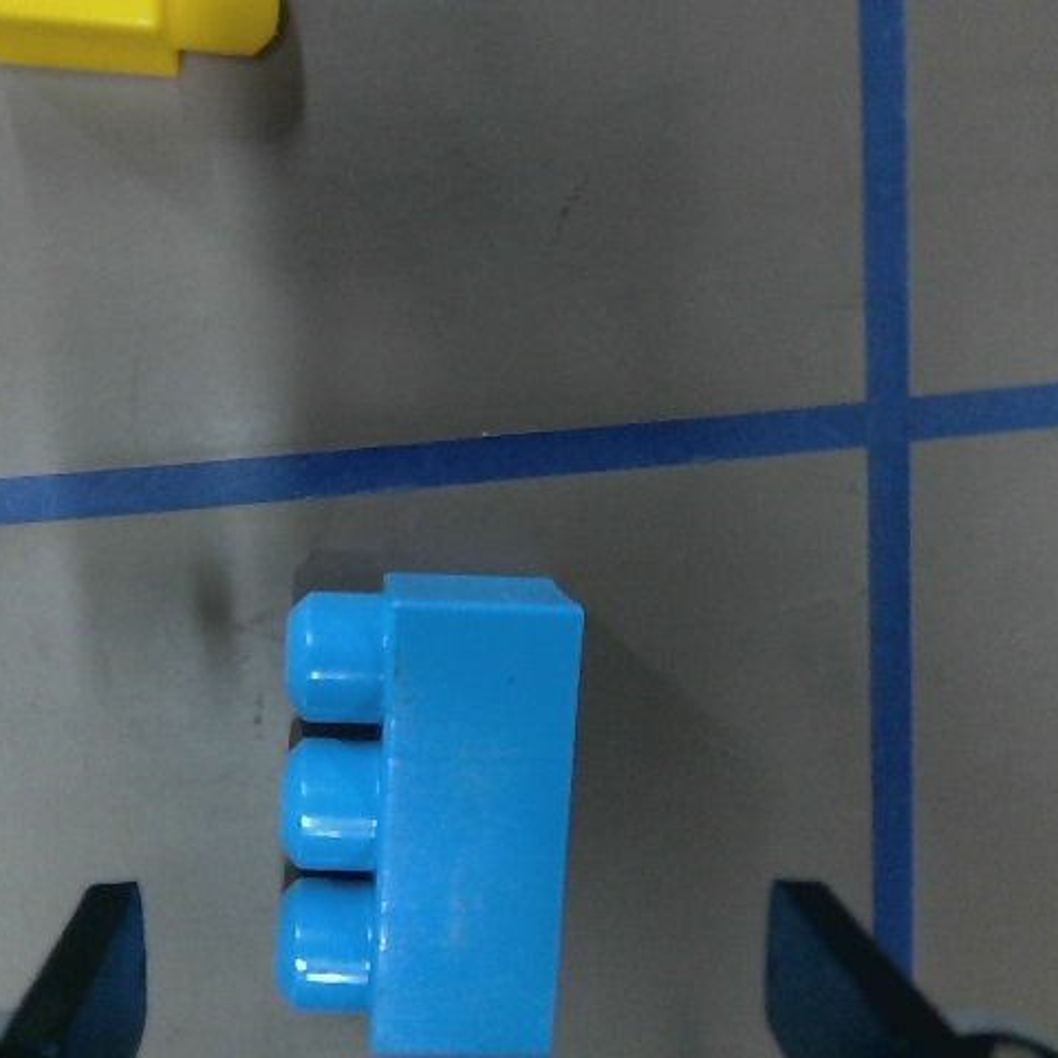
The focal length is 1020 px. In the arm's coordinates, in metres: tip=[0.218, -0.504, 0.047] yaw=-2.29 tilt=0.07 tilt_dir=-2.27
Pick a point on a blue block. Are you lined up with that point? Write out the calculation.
Blue block: at (433, 818)
Spot straight below the gripper: (435, 812)
Offset right in the image ≈ 0.000 m
Offset up in the image ≈ -0.001 m
Image right, in the arm's axes = (cos(yaw), sin(yaw)) = (cos(-2.29), sin(-2.29)) = (-0.659, -0.752)
Image up, in the arm's axes = (-sin(yaw), cos(yaw)) = (0.752, -0.659)
Move = offset right × image right + offset up × image up = 0.000 × (-0.659, -0.752) + (-0.001) × (0.752, -0.659) = (-0.001, 0.001) m
Goal = tip + move = (0.218, -0.504) + (-0.001, 0.001) = (0.217, -0.503) m
Distance to move = √((-0.001)² + 0.001²) = 0.001 m
Lined up (within 0.02 m)? 0.001 < 0.02, so yes
